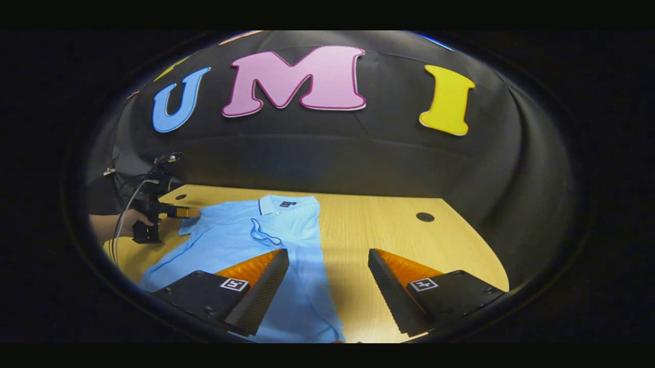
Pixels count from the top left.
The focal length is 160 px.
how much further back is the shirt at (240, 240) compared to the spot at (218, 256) 59 mm.
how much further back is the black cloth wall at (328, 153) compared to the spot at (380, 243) 95 mm.
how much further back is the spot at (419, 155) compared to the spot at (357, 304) 211 mm.
